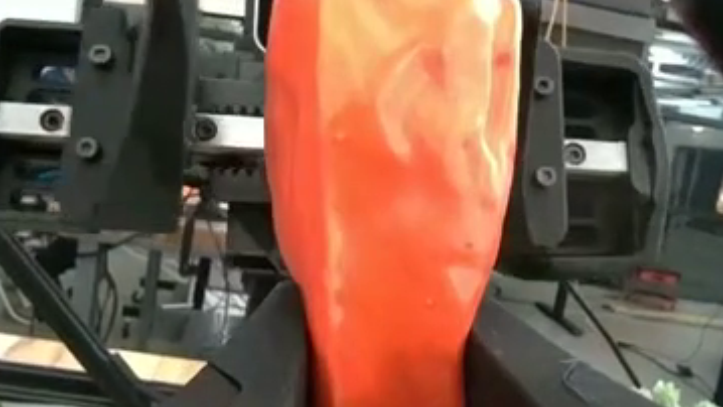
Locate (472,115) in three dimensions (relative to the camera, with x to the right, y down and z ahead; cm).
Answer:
(1.5, -1.2, 8.8)

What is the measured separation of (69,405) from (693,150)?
4.919 meters

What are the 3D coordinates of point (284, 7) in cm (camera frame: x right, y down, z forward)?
(-1.1, -2.8, 9.3)

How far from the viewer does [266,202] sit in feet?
0.585

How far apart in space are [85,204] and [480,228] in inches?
3.69

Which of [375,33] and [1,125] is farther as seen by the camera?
[1,125]

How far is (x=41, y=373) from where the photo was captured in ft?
1.995

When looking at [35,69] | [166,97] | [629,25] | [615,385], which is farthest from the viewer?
[629,25]

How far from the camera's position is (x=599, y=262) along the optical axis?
0.179 metres

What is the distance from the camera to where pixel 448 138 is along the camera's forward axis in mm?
87

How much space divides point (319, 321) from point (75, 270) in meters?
1.736

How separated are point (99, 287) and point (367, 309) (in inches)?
66.68

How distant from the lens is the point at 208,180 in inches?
6.93

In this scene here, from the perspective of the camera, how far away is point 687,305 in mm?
4930

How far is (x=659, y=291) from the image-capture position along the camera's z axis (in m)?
4.905

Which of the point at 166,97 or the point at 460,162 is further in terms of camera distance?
the point at 166,97

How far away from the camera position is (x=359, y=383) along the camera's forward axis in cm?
8.3

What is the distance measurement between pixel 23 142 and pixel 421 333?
0.129 metres

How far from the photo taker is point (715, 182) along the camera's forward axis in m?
4.735

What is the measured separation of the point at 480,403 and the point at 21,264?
562 mm

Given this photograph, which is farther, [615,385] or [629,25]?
[629,25]

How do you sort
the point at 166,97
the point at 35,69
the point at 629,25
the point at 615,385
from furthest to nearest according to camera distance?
the point at 629,25 > the point at 35,69 > the point at 166,97 > the point at 615,385

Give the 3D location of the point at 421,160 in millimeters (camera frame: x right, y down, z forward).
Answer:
(8, -6, 86)
